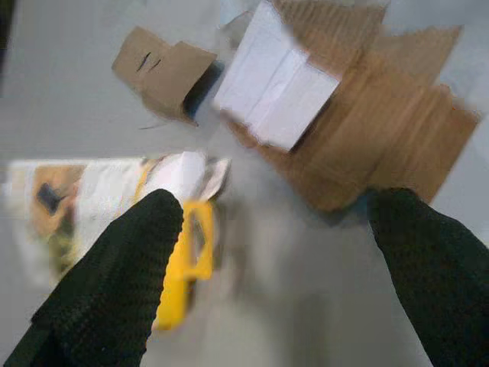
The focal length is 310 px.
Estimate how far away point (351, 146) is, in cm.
14.1
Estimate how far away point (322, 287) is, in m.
0.15
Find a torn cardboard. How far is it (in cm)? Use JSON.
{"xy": [160, 70], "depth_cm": 24.2}
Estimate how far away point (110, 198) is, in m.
0.19
